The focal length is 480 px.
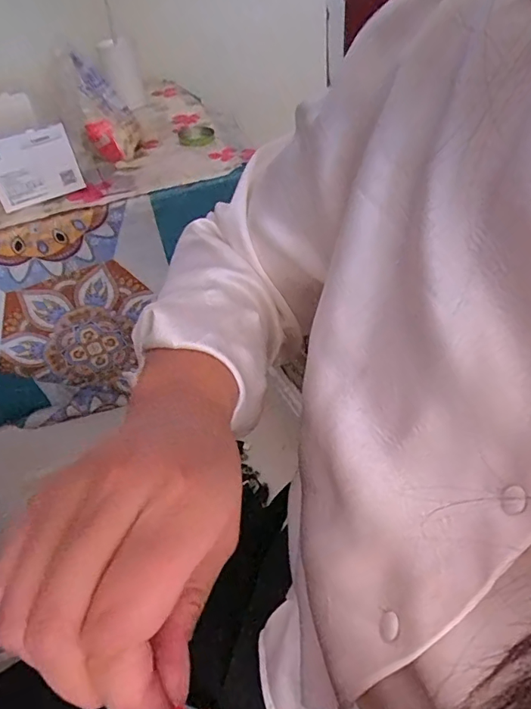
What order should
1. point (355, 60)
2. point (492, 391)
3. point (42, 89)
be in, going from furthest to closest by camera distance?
point (42, 89) > point (355, 60) > point (492, 391)

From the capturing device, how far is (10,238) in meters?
0.651

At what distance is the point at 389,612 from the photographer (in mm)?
197

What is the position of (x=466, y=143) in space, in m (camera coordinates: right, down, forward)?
(0.083, -0.087, 0.197)

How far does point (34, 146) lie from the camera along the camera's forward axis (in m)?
0.634

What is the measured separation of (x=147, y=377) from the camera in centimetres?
26.3

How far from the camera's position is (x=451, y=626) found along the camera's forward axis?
17.3cm

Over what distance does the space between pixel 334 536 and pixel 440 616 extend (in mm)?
61

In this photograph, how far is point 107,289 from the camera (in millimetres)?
757

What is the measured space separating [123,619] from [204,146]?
2.587ft

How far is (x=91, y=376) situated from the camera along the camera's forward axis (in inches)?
32.55

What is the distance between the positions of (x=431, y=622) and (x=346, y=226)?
18.1 centimetres

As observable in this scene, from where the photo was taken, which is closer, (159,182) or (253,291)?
(253,291)

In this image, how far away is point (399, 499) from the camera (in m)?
0.209

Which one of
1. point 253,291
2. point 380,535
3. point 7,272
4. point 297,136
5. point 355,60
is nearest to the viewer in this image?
point 380,535

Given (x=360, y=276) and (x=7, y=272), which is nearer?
(x=360, y=276)

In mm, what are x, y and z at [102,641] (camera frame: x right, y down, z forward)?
(-47, 82, 137)

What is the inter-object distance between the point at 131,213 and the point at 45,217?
0.385ft

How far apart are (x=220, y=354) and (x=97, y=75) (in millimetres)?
679

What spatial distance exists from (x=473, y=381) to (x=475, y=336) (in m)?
0.018

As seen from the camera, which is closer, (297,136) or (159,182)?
(297,136)

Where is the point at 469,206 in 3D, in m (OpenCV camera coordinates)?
(0.085, -0.061, 0.198)

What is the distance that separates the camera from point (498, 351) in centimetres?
18.7
